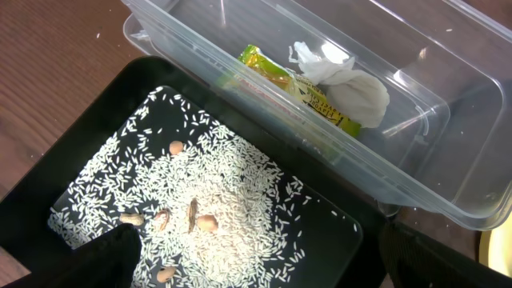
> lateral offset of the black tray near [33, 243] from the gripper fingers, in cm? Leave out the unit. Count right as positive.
-18.3
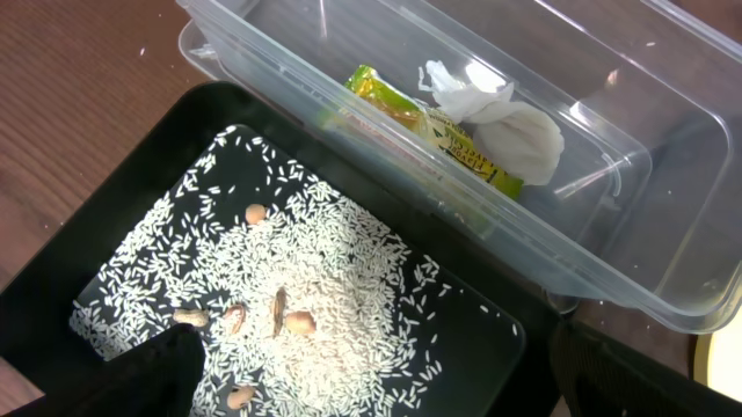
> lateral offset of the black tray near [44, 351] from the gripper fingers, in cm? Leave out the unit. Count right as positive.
-18.3
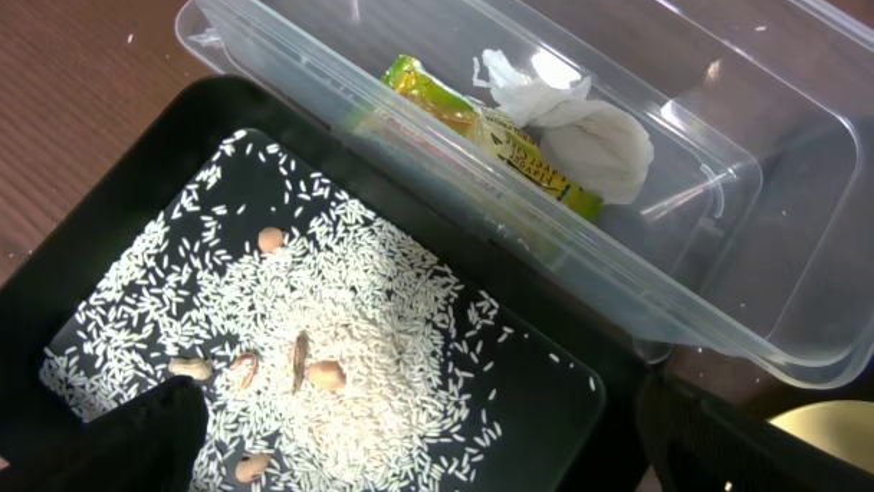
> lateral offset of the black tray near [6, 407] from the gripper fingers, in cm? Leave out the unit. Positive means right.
-18.5
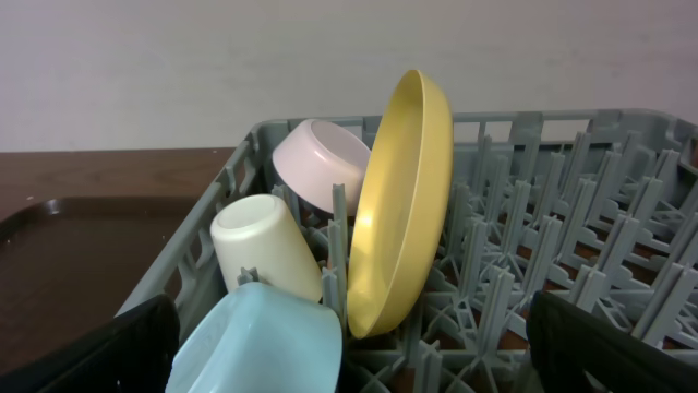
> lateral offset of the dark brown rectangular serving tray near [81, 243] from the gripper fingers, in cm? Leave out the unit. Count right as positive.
-30.6
